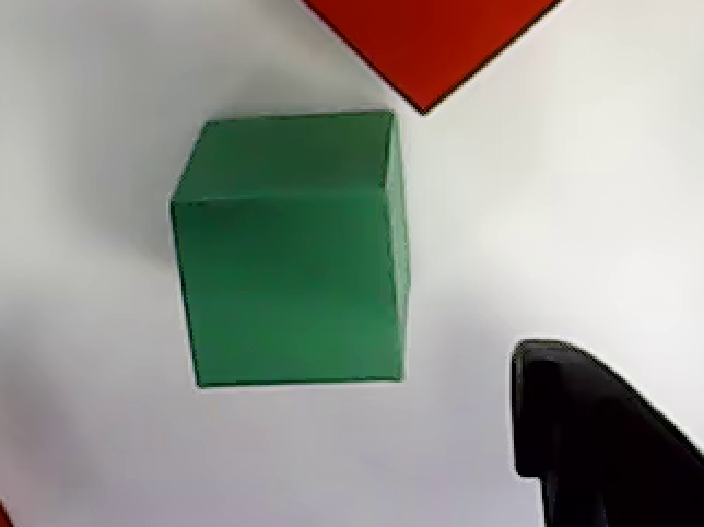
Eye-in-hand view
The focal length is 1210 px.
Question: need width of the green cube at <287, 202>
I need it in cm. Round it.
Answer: Probably around 2 centimetres.

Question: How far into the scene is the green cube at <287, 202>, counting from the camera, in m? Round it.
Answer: Its depth is about 0.11 metres.

